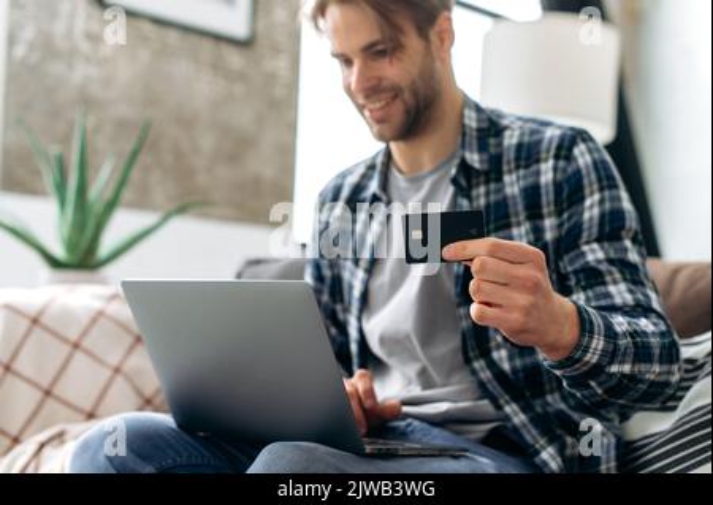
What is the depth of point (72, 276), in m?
1.45
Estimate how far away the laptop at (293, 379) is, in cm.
66.0
